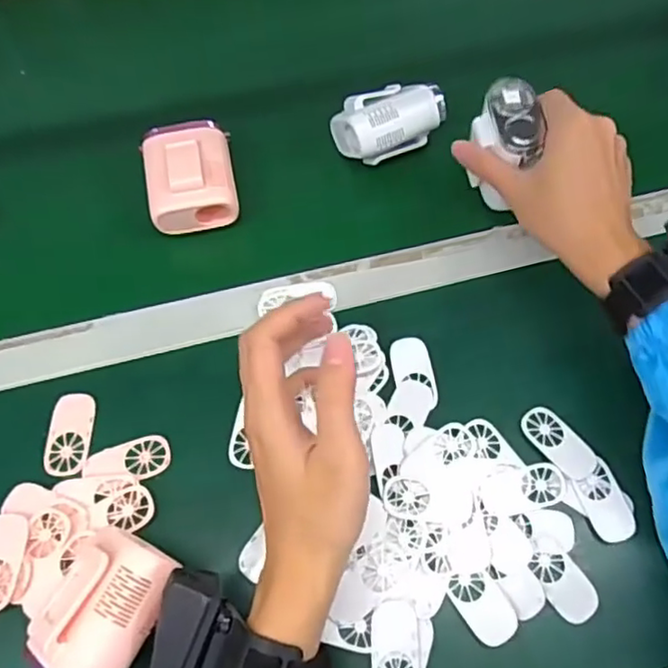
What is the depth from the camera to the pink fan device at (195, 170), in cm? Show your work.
Opposite edges: (178, 123), (198, 231)
Physical span parallel to the image plane ≈ 8.9 cm
Span in pixels = √((198 − 178)² + (231 − 123)²) = 110 px
Focal length ≈ 620 px
Depth = focal length × physical span ÷ span in pixels = 620 × 8.9 ÷ 110 = 50.2 cm
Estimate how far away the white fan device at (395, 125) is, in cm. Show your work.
Opposite edges: (332, 137), (446, 106)
Physical span parallel to the image plane ≈ 10.1 cm
Span in pixels = √((446 − 332)² + (137 − 106)²) = 118 px
Depth = focal length × physical span ÷ span in pixels = 620 × 10.1 ÷ 118 = 53.1 cm
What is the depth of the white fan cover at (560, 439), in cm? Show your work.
Opposite edges: (527, 412), (590, 473)
Physical span parallel to the image plane ≈ 6.2 cm
Span in pixels = √((590 − 527)² + (473 − 412)²) = 88 px
Depth = focal length × physical span ÷ span in pixels = 620 × 6.2 ÷ 88 = 43.7 cm
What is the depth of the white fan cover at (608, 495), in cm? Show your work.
Opposite edges: (588, 472), (627, 539)
Physical span parallel to the image plane ≈ 5.3 cm
Span in pixels = √((627 − 588)² + (539 − 472)²) = 78 px
Depth = focal length × physical span ÷ span in pixels = 620 × 5.3 ÷ 78 = 42.1 cm
